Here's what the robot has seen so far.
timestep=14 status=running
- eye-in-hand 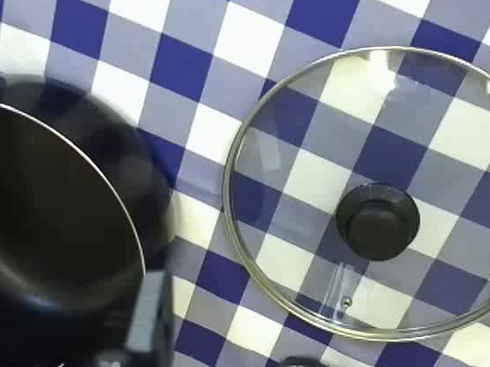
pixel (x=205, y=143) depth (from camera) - 52 centimeters
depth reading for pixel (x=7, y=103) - 43 centimeters
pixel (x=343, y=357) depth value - 58 centimeters
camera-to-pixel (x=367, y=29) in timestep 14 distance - 46 centimeters
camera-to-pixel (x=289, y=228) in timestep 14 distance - 54 centimeters
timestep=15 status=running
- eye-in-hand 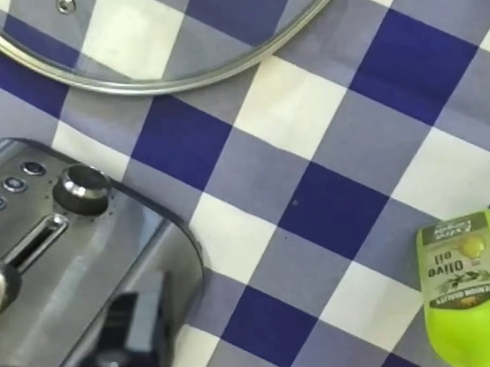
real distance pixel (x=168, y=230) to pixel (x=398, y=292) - 13 centimeters
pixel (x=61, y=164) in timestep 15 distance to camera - 33 centimeters
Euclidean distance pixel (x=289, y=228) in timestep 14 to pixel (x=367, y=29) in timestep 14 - 17 centimeters
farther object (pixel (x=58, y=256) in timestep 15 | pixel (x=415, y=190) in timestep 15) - pixel (x=415, y=190) in timestep 15
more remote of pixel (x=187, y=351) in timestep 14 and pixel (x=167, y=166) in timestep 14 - pixel (x=187, y=351) in timestep 14
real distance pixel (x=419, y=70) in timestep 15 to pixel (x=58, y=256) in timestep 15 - 18 centimeters
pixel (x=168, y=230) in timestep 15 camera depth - 33 centimeters
